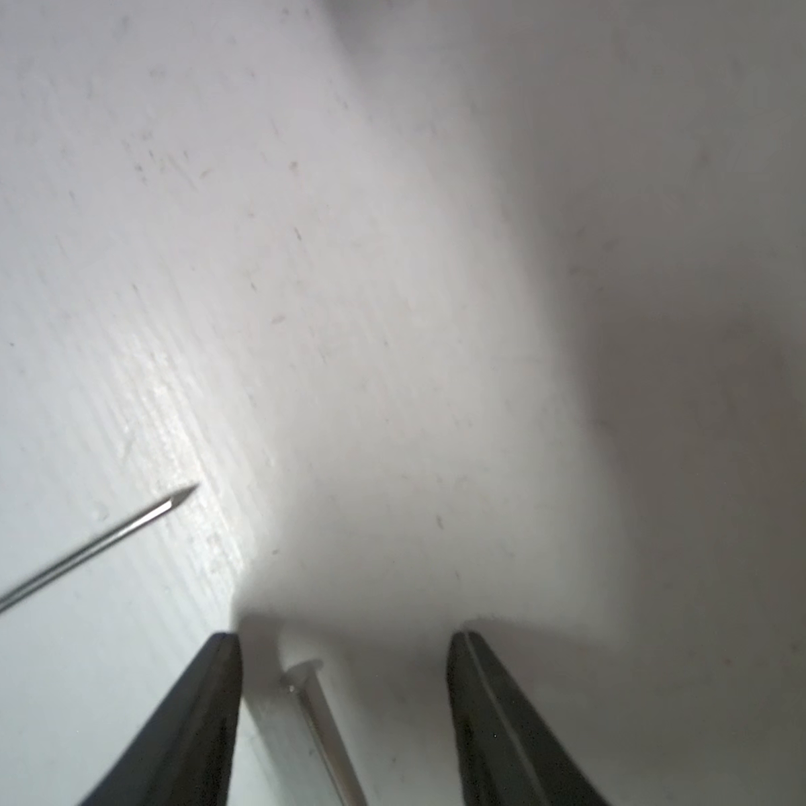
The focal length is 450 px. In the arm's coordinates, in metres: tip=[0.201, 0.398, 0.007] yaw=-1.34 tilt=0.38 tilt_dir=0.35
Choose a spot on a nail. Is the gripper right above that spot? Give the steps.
Nail: pixel (318, 719)
Spot straight below the gripper: (344, 656)
Offset right in the picture ≈ -0.004 m
Offset up in the picture ≈ -0.010 m
Picture right, in the arm's axes = (cos(yaw), sin(yaw)) = (cos(-1.34), sin(-1.34)) = (0.229, -0.973)
Picture up, in the arm's axes = (-sin(yaw), cos(yaw)) = (0.973, 0.229)
Move = offset right × picture right + offset up × picture up = -0.004 × (0.229, -0.973) + (-0.010) × (0.973, 0.229) = (-0.011, 0.002) m
Target = tip + move = (0.201, 0.398) + (-0.011, 0.002) = (0.190, 0.400) m
Length of the move = √((-0.011)² + 0.002²) = 0.011 m
Lined up (within 0.02 m)? 0.011 < 0.02, so yes
